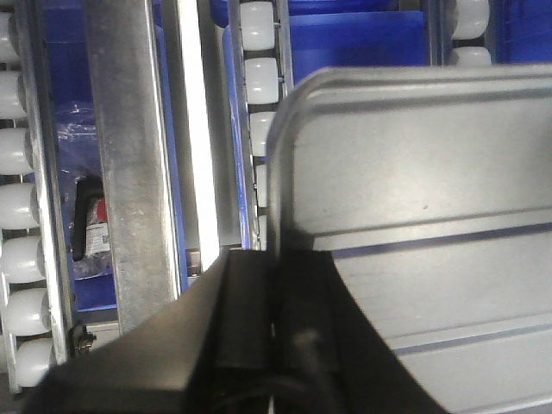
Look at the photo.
Compute the depth of the spot at (94, 32) in camera coordinates. Give it in meters. Number only. -> 0.252
If I'm looking through this camera, how far away is the spot at (154, 112) in meters? Number only. -> 0.259
Who's farther from the camera here, the spot at (211, 305) or the spot at (256, 75)? -> spot at (256, 75)
Please estimate how far the spot at (154, 112) lies from the spot at (115, 231). Give it in meters. Number only. -> 0.076
Give me the depth of the spot at (422, 155). Give it in meters. Number only. -> 0.126
Based on this photo, what's the distance between the spot at (211, 305) and the spot at (94, 32) in meters? Number only. -> 0.221
What distance is the spot at (115, 231) from the camera at in meters? Number only. -> 0.258
Tell me the distance between the camera and the spot at (202, 279). Give it in meters. Number only. -> 0.101
